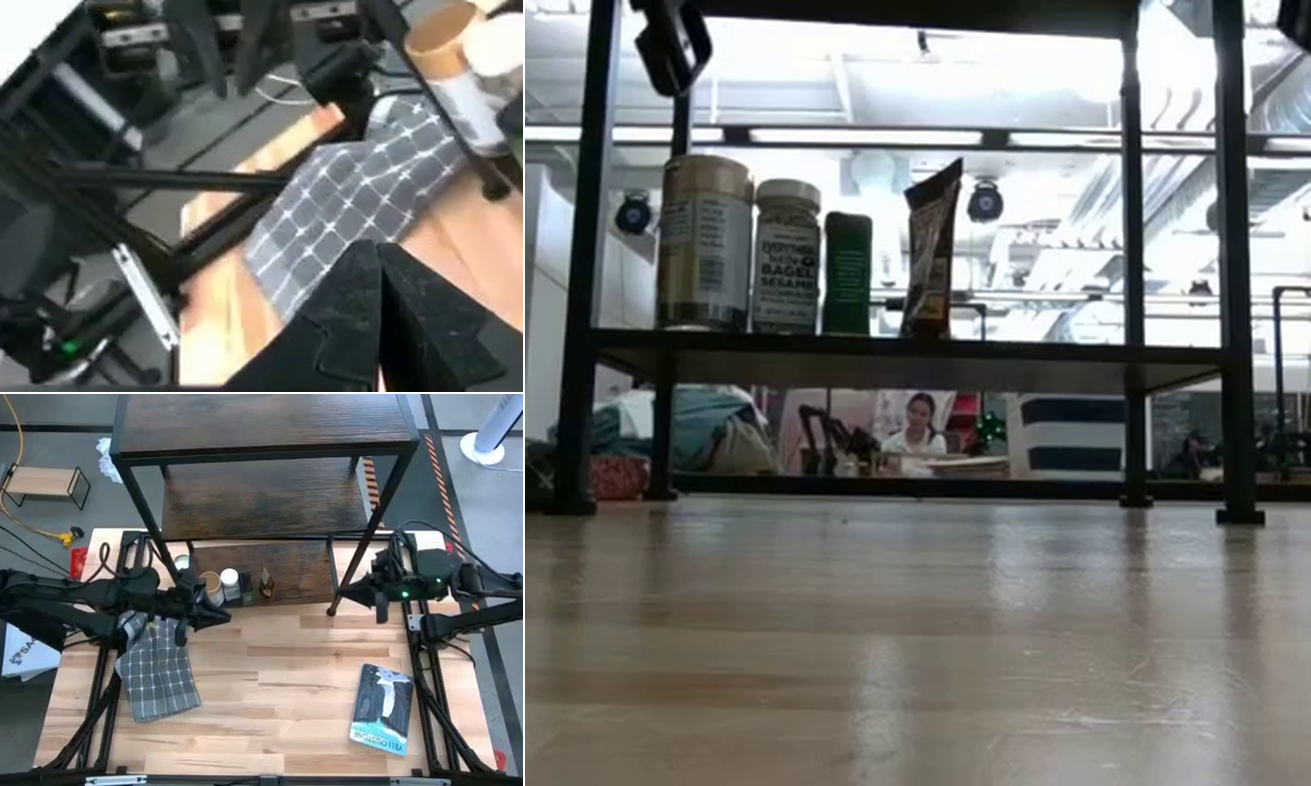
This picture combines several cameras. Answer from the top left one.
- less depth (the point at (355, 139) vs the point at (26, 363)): The point at (355, 139)
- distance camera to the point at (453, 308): 7.5 centimetres
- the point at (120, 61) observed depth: 40.1 centimetres
